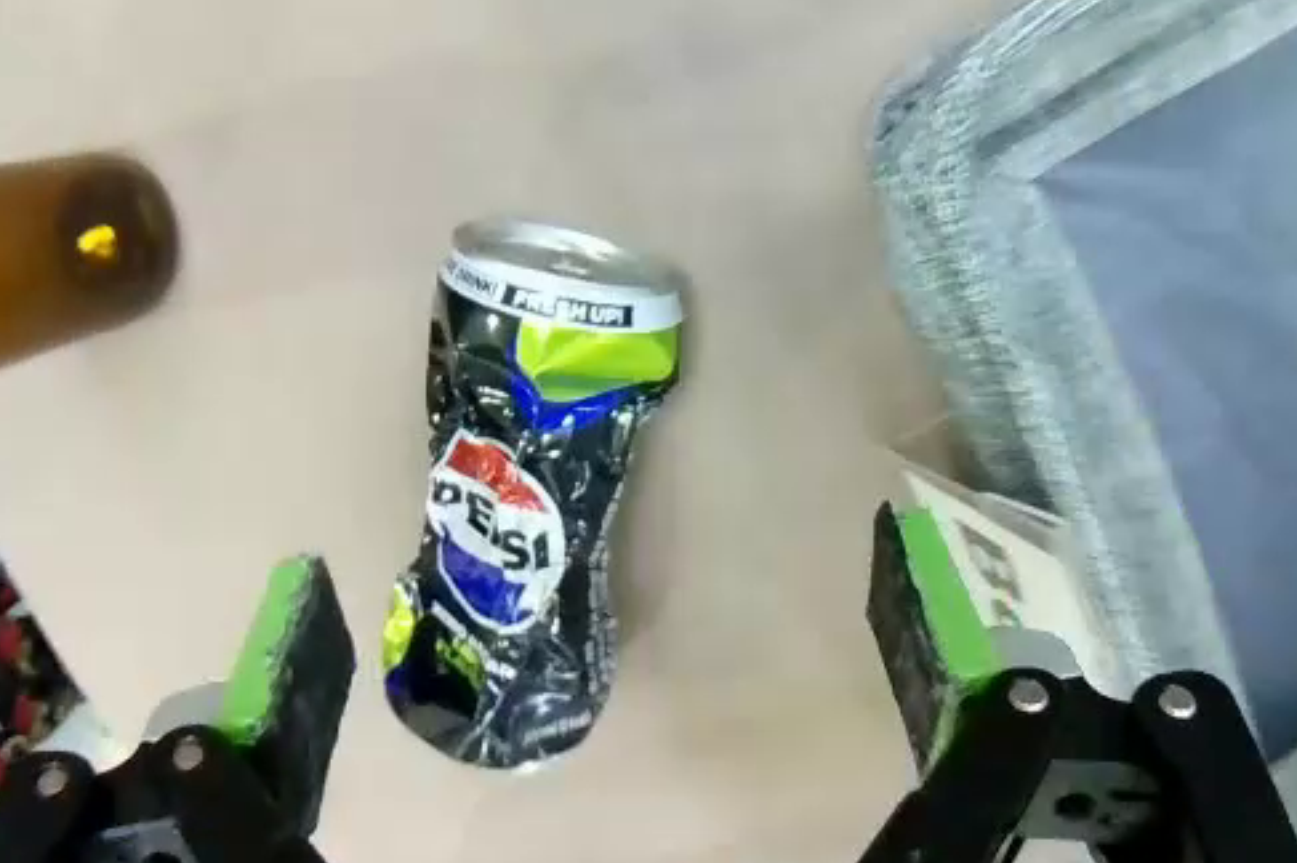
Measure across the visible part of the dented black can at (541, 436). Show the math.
Physical size ≈ 13.8 cm
Endpoints: (492, 769), (572, 232)
Apparent size = √((572 − 492)² + (769 − 232)²) = 543 px
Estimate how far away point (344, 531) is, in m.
0.281
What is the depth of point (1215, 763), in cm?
7.4
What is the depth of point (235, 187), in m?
0.268
